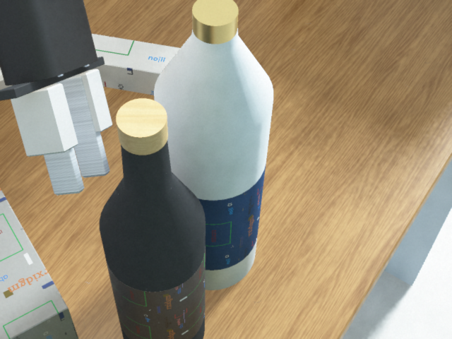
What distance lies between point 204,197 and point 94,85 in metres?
0.12

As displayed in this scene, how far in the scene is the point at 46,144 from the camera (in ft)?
1.55

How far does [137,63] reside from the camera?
2.680 feet

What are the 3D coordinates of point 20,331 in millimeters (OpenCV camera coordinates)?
(-167, 132, 592)

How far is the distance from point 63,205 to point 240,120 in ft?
1.01

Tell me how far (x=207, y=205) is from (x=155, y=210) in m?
0.10

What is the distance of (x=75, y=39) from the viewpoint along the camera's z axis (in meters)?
0.48

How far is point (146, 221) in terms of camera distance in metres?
0.48

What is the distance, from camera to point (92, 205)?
0.75 m

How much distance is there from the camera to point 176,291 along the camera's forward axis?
1.762 ft

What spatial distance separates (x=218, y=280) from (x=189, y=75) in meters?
0.25

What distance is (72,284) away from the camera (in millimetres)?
697

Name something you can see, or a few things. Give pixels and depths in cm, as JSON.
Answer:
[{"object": "bottle", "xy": [219, 135], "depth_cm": 50.8}]

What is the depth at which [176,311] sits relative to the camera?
1.848ft

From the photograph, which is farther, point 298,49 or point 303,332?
point 298,49

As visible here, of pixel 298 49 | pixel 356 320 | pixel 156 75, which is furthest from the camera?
pixel 356 320

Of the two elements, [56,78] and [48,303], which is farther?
[48,303]

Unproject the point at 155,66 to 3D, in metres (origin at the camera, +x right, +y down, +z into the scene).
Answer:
(-0.079, -0.115, 0.815)
